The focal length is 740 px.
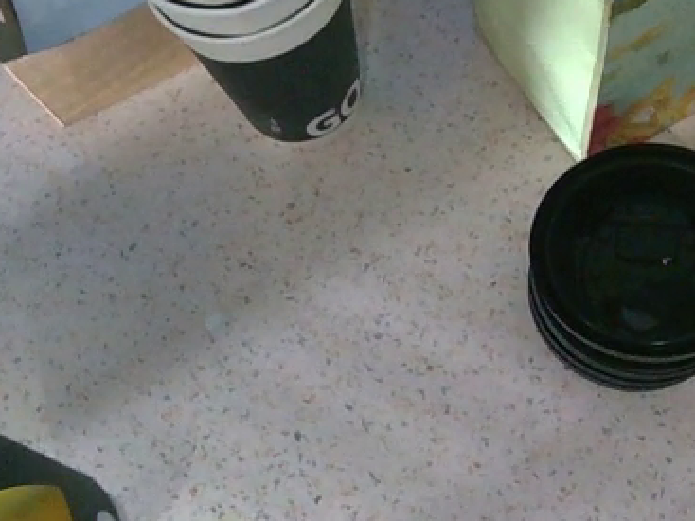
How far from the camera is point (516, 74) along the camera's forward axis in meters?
0.381

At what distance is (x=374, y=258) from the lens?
368mm

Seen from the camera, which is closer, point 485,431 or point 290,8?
point 290,8

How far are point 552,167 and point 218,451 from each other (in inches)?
8.30

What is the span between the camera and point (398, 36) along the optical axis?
41.8 cm

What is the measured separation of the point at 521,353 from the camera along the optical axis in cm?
33.4

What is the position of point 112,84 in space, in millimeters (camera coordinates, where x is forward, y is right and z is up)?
(423, -129, 98)

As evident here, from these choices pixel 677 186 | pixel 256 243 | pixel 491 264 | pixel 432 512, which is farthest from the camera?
pixel 256 243

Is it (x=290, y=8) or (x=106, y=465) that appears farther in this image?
(x=106, y=465)

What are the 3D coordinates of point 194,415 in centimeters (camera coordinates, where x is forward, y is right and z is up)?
(35.5, -7.0, -7.2)

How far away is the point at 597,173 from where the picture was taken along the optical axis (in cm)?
29.2

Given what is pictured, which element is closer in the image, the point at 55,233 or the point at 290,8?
the point at 290,8

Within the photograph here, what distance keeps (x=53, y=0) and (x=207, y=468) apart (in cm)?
29.9

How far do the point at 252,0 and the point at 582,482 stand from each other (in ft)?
0.771

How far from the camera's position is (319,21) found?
0.307 metres

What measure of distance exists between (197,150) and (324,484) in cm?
19.3

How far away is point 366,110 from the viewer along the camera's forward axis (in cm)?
40.2

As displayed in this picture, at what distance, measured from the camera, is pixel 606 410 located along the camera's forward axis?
316mm

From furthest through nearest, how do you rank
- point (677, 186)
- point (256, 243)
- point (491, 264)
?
1. point (256, 243)
2. point (491, 264)
3. point (677, 186)

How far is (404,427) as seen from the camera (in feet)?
1.090

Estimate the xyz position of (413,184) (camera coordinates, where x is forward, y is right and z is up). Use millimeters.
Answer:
(379, 35, 39)

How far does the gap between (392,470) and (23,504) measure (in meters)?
0.251

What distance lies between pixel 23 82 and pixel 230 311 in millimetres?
162
